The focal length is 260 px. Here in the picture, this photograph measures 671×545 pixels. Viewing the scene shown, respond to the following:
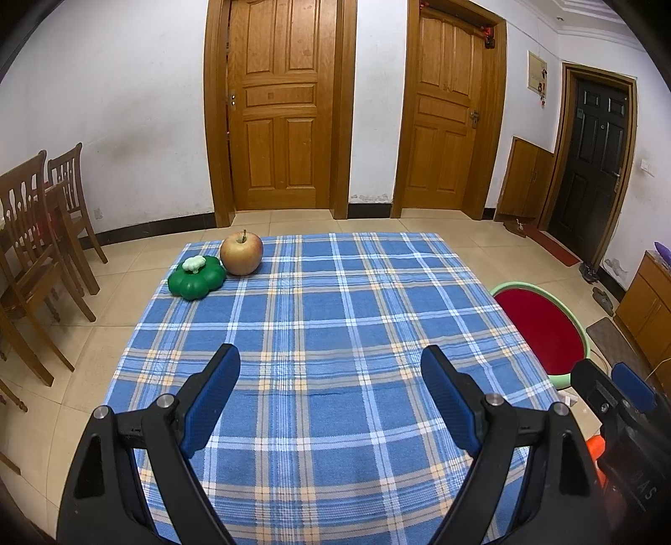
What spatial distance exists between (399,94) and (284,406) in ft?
6.15

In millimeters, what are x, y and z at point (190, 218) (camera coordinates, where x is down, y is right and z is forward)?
(-435, -1056, 1678)

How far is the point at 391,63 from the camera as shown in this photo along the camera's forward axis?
1249 millimetres

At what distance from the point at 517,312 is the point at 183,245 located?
1831 mm

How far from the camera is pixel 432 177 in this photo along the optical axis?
2.04m

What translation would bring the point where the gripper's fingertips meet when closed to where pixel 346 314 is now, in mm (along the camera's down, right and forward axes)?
(14, 18, 200)

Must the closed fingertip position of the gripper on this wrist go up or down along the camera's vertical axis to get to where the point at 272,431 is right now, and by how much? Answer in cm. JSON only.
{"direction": "down", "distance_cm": 10.5}

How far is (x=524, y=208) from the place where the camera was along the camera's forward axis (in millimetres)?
2093

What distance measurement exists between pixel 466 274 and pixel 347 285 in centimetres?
21.9

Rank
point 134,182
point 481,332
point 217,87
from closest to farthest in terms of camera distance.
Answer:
point 481,332 → point 217,87 → point 134,182

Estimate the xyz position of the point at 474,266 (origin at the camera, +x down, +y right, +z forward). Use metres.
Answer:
(-0.066, 0.907, 1.468)

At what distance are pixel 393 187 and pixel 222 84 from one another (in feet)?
4.84

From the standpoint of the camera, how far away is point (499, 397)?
6.7cm

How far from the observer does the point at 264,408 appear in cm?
21.8

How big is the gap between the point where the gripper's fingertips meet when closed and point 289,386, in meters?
0.14

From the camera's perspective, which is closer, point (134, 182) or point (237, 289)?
point (237, 289)

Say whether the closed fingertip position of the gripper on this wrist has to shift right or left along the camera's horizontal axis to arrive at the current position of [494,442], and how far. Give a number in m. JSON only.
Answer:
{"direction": "right", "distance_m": 0.045}

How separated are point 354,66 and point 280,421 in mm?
1820

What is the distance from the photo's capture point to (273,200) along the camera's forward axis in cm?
197.4

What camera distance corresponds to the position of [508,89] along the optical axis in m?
1.37

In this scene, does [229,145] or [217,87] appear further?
[229,145]

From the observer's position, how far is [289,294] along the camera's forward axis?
0.36 metres

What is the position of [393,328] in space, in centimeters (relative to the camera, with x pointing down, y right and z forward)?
(6.5, 7.6, 31.2)

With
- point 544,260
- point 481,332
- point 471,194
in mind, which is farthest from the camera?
point 471,194

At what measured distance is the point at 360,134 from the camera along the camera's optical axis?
1.55m

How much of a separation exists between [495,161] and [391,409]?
7.869 ft

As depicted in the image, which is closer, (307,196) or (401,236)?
(401,236)
